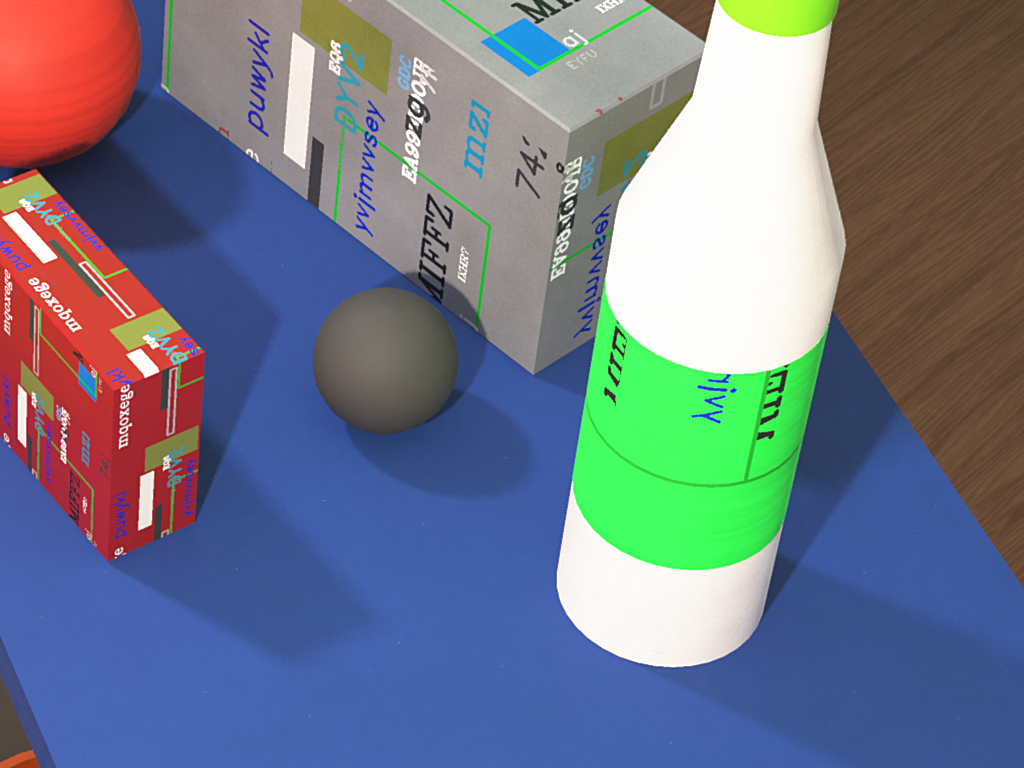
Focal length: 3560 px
So how far away from us is the ball seen at 385,360 in this picture?
=> about 102.0 cm
depth from camera for the box seen at 93,376
=> about 96.2 cm
How much distance lies between the box seen at 93,376 and the ball seen at 385,360, point to point?
=> about 9.6 cm
camera to the point at 827,362 distance pls
=> about 109.2 cm
Depth order question: does the point at 673,323 come after the point at 298,201 going away from the camera? True or false?
=> false
How far back from the lens is the point at 263,527?
=> about 101.8 cm
